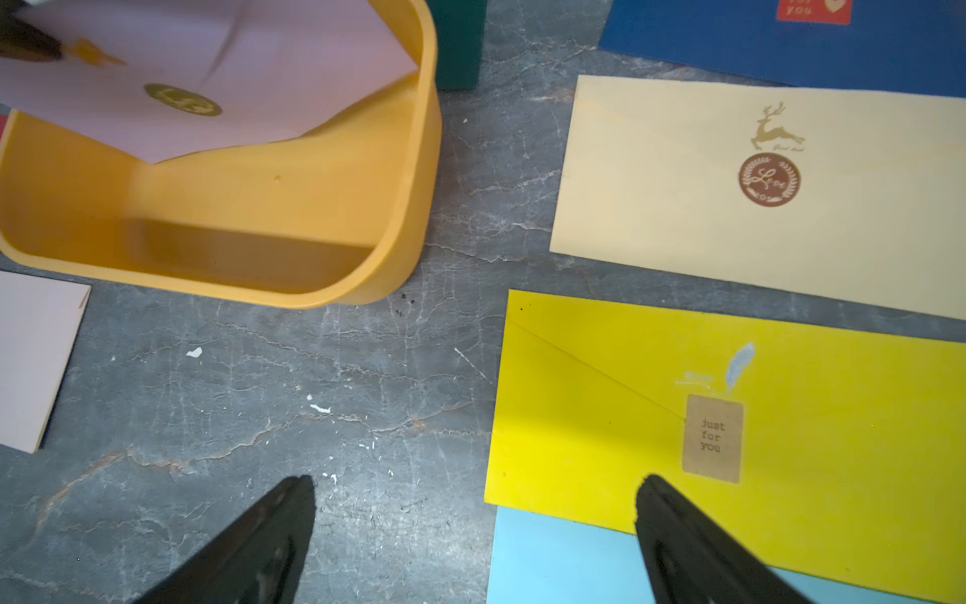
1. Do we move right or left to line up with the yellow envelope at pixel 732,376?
Right.
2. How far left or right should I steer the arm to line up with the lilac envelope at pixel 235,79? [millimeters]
That's 133 millimeters to the left.
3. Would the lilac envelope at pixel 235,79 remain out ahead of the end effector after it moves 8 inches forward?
No
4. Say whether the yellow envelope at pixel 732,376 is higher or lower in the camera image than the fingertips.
In the camera image, the yellow envelope at pixel 732,376 appears higher than the fingertips.
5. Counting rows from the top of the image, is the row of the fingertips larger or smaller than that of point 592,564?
The row number is smaller for the fingertips.
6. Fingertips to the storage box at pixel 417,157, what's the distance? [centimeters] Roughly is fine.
The fingertips are 12 centimeters from the storage box at pixel 417,157.
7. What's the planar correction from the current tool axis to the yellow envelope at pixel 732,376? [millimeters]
Aligning the claw with the yellow envelope at pixel 732,376 in the gripper's own frame takes 134 millimeters to the right and 24 millimeters down.
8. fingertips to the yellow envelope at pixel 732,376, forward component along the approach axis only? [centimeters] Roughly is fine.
I'd say 8 centimeters.
